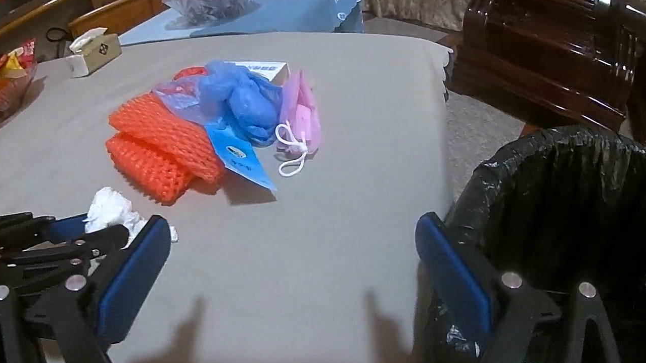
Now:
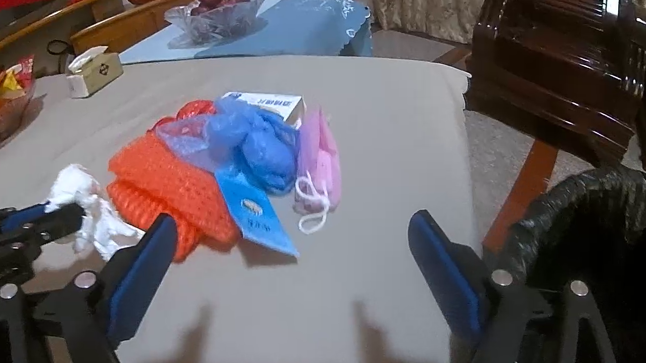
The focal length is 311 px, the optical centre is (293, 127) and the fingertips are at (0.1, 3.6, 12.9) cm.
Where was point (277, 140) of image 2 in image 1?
[262, 96]
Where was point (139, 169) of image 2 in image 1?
[136, 122]
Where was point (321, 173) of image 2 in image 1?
[300, 125]
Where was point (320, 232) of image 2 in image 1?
[298, 177]
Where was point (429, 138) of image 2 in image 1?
[407, 102]
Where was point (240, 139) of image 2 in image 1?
[227, 93]
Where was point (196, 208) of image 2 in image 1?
[186, 151]
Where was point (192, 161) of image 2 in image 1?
[185, 116]
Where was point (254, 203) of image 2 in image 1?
[238, 150]
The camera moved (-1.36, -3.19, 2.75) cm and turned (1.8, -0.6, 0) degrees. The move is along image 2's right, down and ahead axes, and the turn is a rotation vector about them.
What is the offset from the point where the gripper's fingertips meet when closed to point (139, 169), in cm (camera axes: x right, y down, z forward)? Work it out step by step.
Match in image 1: (136, 122)
Lens distortion: too large to triangulate
Depth: about 23.5 cm
Right of the camera: about -12.8 cm
Down from the camera: about 3.5 cm
Offset = (right, down, depth) - fingertips = (-12.8, 3.5, 23.5) - (0.1, 3.6, 12.9) = (-12.9, -0.1, 10.6) cm
Between the fingers? no
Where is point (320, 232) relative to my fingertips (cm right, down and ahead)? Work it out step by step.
Match in image 1: (298, 177)
Lens distortion: too large to triangulate
Depth: about 22.8 cm
Right of the camera: about 2.1 cm
Down from the camera: about 8.0 cm
Offset = (right, down, depth) - fingertips = (2.1, 8.0, 22.8) - (0.1, 3.6, 12.9) = (2.0, 4.4, 9.9) cm
Between the fingers? no
